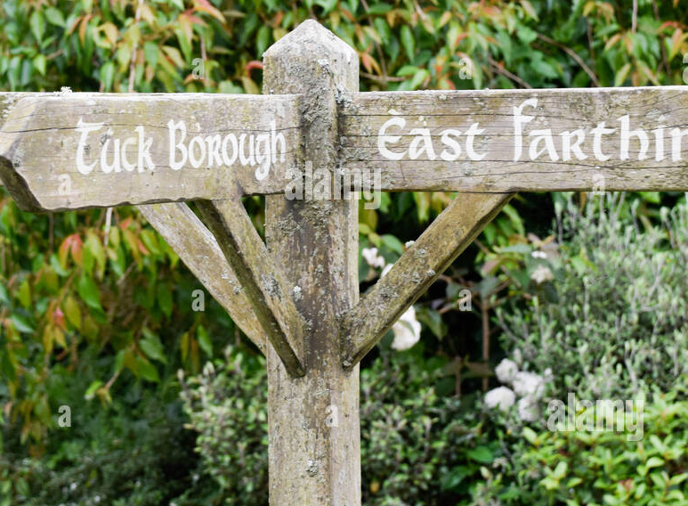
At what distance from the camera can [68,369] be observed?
166 inches

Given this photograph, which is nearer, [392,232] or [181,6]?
[181,6]

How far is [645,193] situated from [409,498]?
144 cm

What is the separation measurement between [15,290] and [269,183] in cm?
183

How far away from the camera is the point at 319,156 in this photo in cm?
206

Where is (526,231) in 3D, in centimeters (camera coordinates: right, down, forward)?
(71, -9, 438)

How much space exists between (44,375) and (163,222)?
175 centimetres

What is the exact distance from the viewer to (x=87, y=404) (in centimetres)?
432

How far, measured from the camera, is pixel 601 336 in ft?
12.2

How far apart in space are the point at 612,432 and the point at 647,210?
115 centimetres

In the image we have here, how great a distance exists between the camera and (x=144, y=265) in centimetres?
348

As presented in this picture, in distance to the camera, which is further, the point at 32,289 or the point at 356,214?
the point at 32,289

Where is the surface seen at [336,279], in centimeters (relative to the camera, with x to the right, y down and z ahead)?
(-1, 5, 214)

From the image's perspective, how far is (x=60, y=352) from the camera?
4570mm

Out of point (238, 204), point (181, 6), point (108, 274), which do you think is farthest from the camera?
point (108, 274)

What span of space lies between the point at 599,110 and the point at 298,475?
0.89 m

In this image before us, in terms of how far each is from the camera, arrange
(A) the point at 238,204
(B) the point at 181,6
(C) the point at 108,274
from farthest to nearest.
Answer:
(C) the point at 108,274 → (B) the point at 181,6 → (A) the point at 238,204

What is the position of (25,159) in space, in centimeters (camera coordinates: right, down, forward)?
(-40, -12, 140)

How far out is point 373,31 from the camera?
3474mm

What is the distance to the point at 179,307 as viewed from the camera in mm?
3779

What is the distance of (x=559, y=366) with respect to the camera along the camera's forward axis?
12.0ft

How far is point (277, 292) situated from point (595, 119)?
2.07 feet

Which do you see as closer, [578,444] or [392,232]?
[578,444]
